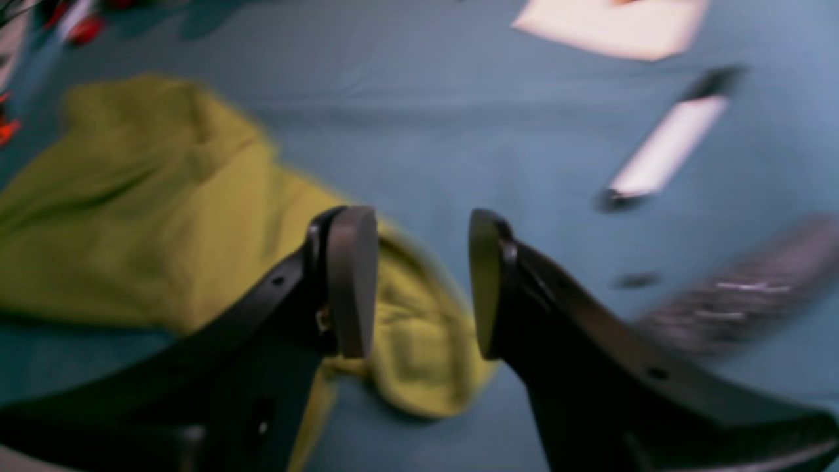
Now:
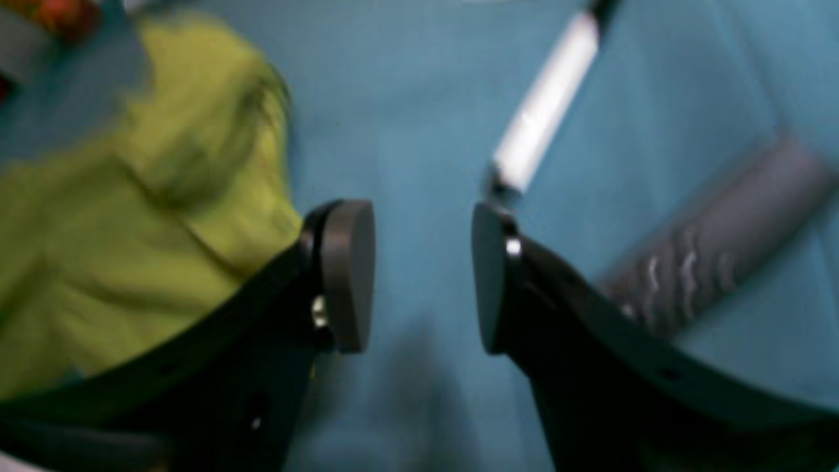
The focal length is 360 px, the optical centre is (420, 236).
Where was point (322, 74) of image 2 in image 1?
[477, 71]
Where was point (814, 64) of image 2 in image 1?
out of view
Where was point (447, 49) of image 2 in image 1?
[584, 80]
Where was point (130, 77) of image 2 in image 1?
[297, 26]
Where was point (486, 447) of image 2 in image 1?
hidden
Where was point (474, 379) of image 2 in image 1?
hidden
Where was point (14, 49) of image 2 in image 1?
out of view
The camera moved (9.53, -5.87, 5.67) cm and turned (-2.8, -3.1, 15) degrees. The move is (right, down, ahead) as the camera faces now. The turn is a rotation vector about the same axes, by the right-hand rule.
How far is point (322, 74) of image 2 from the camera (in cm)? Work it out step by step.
In image 1: (477, 71)
Lens distortion: small
With the camera's turn undone = (477, 71) rotated by (2.8, 3.1, -15) degrees = (450, 36)
Shift in x = 450 - 322 = 128 px
Pixels from centre = 450 - 420 = 30 px
Depth = (focal length * move right - pixels from centre * move ahead) / shift = (360 * 9.53 - 30 * 5.67) / 128 = (3430.8 - 170.1) / 128 = 3260.7 / 128 = 25.5 cm
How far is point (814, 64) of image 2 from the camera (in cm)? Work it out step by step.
In image 1: out of view, so can't triangulate
Estimated depth: about 16.5 cm
